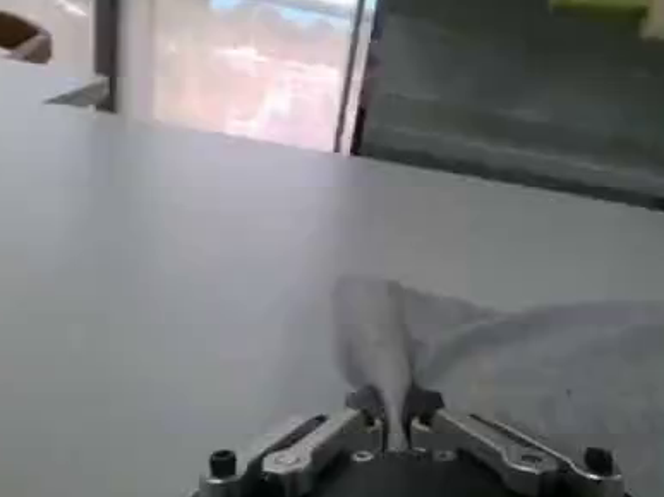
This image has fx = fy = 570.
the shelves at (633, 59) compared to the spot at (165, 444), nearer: the spot at (165, 444)
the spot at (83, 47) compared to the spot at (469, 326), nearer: the spot at (469, 326)
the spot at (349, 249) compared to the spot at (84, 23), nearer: the spot at (349, 249)
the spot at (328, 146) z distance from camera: 172 cm
